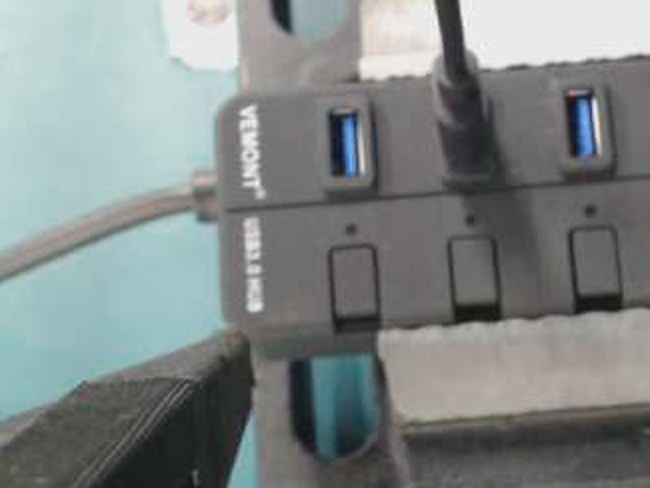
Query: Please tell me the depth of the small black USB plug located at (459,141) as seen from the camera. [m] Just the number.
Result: 0.215
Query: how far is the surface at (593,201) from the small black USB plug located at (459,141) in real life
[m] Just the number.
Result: 0.027
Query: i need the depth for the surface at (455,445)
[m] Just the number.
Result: 0.221
